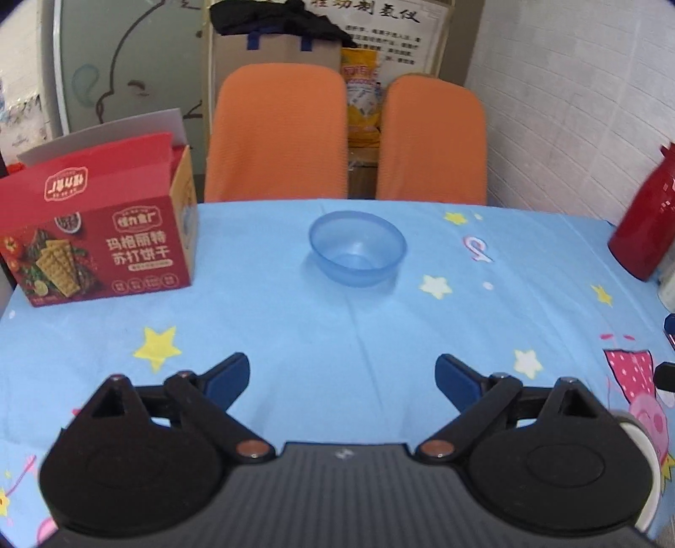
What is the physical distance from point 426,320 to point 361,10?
3.976ft

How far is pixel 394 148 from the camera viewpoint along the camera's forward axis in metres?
0.826

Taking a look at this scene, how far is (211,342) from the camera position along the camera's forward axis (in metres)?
0.258

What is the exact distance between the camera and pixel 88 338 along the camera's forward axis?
0.229 metres

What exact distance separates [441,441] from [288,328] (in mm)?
233

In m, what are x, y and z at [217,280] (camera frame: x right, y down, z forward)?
(-0.137, 0.000, 0.310)

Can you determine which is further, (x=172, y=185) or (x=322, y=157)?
(x=322, y=157)

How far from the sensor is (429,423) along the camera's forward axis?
0.232 metres

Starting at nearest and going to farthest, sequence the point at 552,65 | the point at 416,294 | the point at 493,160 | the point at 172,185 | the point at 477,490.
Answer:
1. the point at 477,490
2. the point at 172,185
3. the point at 416,294
4. the point at 552,65
5. the point at 493,160

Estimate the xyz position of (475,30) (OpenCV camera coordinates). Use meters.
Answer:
(0.549, -1.074, 0.945)

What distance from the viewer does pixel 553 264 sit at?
16.53 inches

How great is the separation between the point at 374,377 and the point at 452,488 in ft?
0.710

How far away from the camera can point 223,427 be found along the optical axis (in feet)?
0.214

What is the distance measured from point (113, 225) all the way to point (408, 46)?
1.289 metres

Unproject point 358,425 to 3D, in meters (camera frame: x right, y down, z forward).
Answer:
(0.009, 0.112, 0.226)

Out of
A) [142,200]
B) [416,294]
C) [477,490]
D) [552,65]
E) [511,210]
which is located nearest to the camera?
[477,490]

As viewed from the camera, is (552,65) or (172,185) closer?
(172,185)

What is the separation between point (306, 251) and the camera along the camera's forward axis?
0.361 m

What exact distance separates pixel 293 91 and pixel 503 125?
77.0 centimetres

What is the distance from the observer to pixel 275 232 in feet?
1.236

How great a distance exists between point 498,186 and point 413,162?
0.413 meters

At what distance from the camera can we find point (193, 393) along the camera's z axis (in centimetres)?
7.9

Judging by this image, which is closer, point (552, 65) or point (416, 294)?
point (416, 294)
